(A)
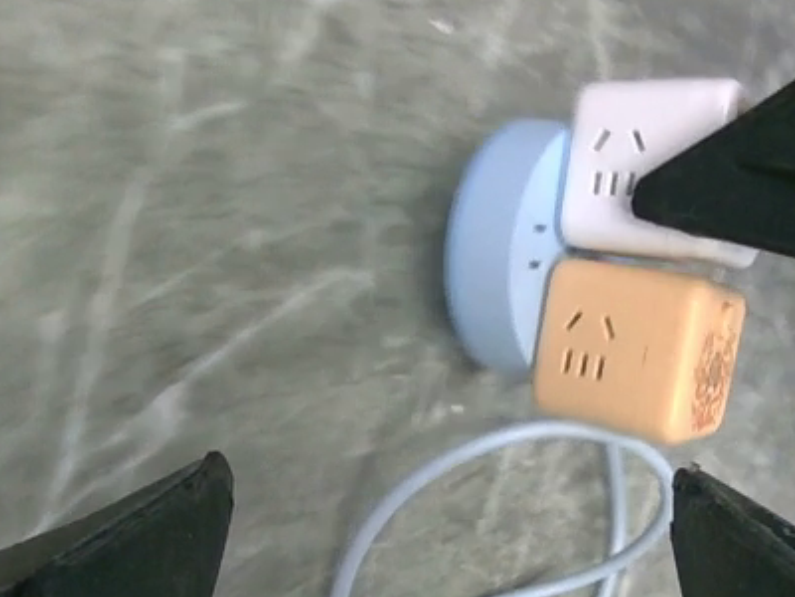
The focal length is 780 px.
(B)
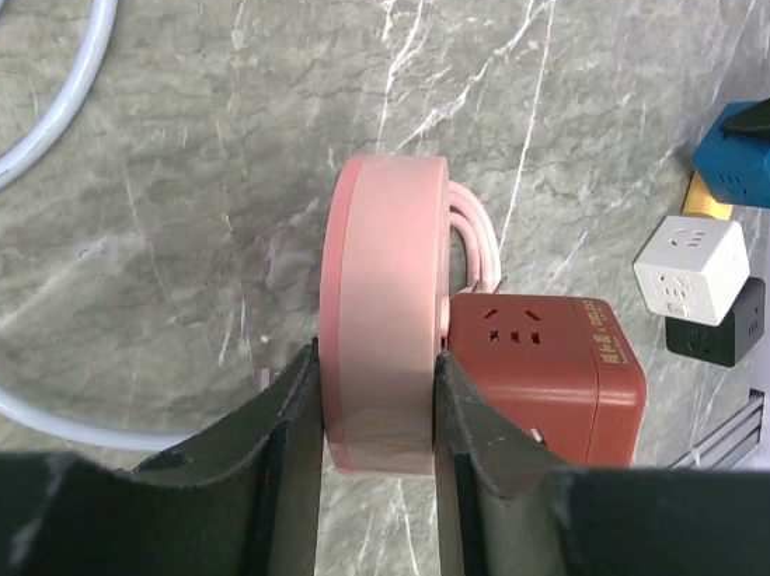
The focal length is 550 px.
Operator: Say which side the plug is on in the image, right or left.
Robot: right
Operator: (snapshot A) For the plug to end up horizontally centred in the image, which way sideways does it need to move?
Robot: left
